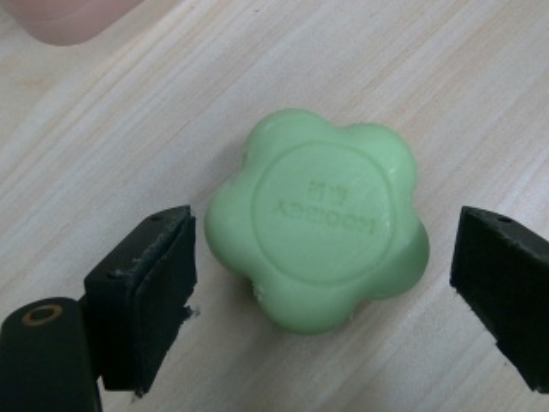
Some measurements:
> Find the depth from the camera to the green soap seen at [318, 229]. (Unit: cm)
9.7 cm
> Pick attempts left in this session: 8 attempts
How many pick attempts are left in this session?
8 attempts
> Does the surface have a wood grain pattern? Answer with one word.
Yes
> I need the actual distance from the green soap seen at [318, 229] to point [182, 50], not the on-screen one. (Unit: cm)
9.3 cm
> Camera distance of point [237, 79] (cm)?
14.2 cm
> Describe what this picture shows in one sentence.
A pale green, flower-shaped object that looks like a bar of soap lies on a light surface between two black gripper fingers, with part of something pink at the top left.
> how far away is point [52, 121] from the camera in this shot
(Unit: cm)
14.2 cm
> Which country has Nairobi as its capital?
Kenya
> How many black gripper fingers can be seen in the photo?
There are two black gripper fingers.
